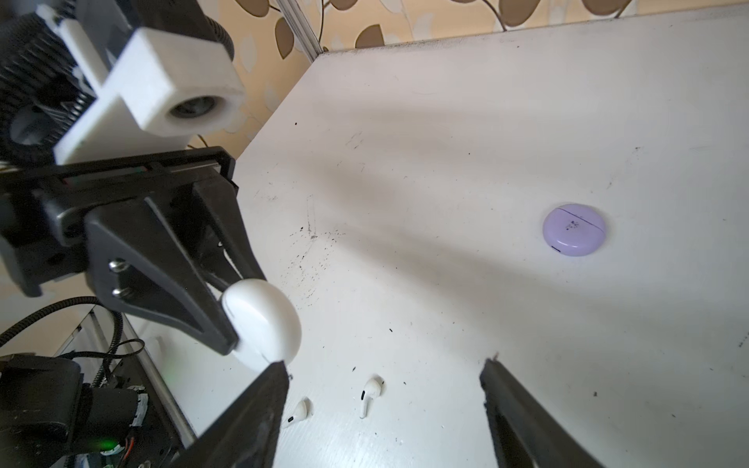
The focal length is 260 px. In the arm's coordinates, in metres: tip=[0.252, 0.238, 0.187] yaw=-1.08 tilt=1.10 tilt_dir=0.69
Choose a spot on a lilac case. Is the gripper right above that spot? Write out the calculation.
Lilac case: pixel (574, 229)
Going straight down, the gripper lands at: (454, 400)
Gap right in the picture ≈ 0.132 m
Gap up in the picture ≈ 0.122 m
Picture right, in the arm's axes = (cos(yaw), sin(yaw)) = (cos(-1.08), sin(-1.08)) = (0.471, -0.882)
Picture up, in the arm's axes = (-sin(yaw), cos(yaw)) = (0.882, 0.471)
Move = gap right · picture right + gap up · picture up = 0.132 · (0.471, -0.882) + 0.122 · (0.882, 0.471) = (0.170, -0.059) m
Target = tip + move = (0.252, 0.238) + (0.170, -0.059) = (0.422, 0.179) m
Length of the move = √(0.170² + (-0.059)²) = 0.180 m
Lined up (within 0.02 m)? 0.180 ≥ 0.02, so no
